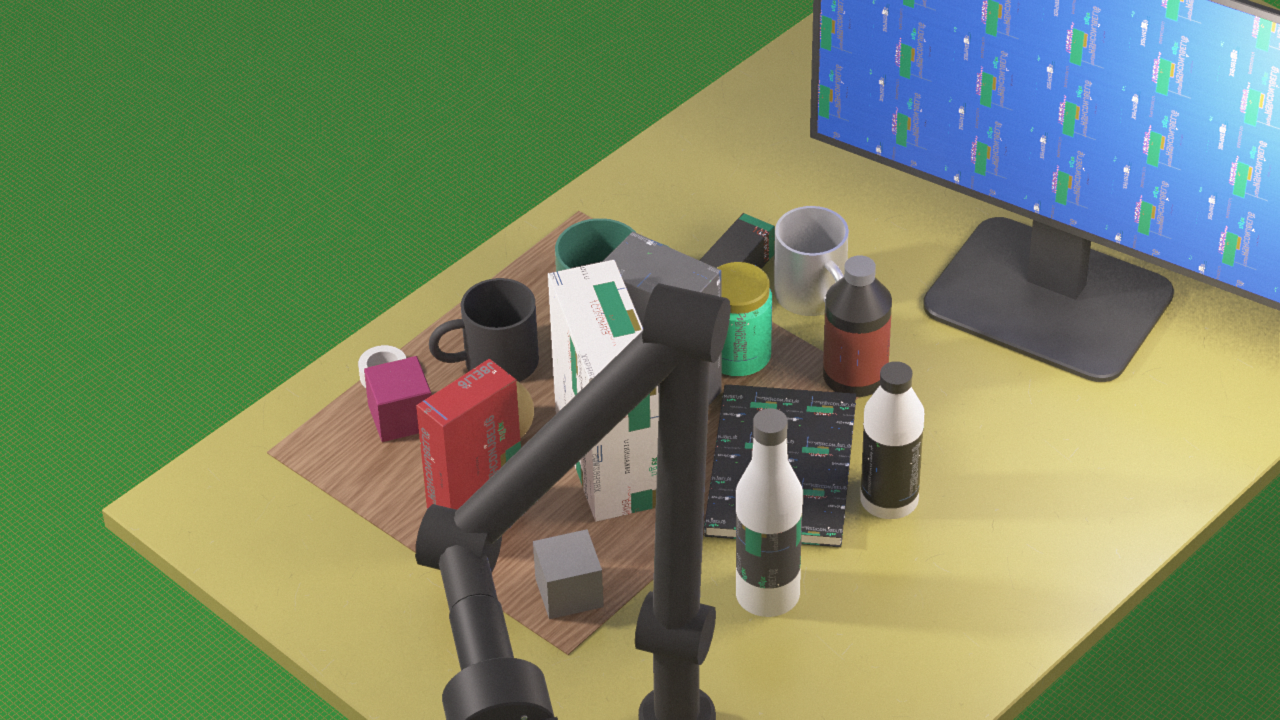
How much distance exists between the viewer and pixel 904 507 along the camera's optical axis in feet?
9.52

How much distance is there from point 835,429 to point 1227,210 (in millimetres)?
431

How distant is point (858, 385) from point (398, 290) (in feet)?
5.19

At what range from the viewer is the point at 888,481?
287.1 cm

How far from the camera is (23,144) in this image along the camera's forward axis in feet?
15.52

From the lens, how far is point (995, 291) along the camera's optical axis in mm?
3114

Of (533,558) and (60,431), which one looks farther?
(60,431)

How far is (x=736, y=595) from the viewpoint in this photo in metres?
2.84

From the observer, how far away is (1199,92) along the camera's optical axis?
9.284 ft

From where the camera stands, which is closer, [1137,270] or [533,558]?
[533,558]

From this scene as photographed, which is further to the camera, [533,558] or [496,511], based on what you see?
[533,558]

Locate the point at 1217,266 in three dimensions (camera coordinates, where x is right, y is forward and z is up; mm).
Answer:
(561, 2956, 91)

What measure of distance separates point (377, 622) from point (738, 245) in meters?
0.58

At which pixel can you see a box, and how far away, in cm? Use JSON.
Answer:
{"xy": [578, 354], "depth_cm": 280.1}

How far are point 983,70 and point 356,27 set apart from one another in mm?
2132

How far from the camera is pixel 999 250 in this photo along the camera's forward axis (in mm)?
3157

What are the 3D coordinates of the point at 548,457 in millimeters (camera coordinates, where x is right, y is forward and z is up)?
(-74, 2452, -79)

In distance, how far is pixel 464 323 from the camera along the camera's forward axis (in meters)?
3.01
